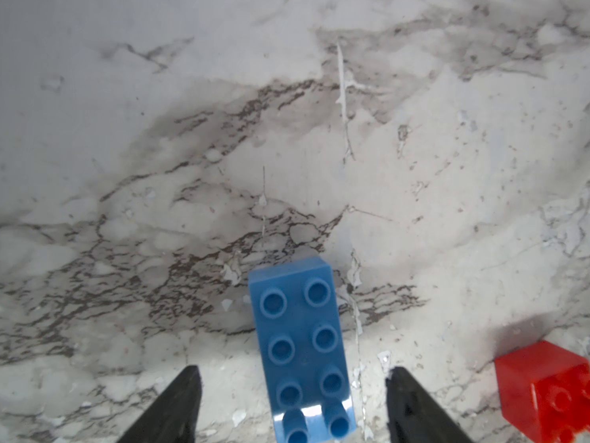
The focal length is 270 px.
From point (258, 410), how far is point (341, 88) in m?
0.138

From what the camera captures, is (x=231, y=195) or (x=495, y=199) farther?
(x=495, y=199)

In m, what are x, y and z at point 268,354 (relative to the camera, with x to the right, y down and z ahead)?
(-0.009, 0.044, 0.093)

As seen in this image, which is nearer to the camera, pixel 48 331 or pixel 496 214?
pixel 48 331

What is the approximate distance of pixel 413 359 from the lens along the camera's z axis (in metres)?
0.129

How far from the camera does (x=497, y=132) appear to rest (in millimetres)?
131

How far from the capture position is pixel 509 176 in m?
0.133

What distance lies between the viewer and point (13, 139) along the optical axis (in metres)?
0.099

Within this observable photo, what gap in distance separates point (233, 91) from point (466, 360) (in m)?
0.162

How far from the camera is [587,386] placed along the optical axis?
0.394 ft

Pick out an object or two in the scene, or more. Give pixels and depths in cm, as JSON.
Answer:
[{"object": "long blue brick", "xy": [300, 355], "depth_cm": 9.5}]

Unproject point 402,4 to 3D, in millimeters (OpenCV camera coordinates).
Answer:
(48, -91, 121)

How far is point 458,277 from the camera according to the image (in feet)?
0.429

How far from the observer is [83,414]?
106 mm

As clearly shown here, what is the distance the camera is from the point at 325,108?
0.117 metres

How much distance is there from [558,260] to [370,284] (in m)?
0.103

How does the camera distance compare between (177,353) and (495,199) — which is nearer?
(177,353)

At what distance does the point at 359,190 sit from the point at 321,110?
1.45 inches
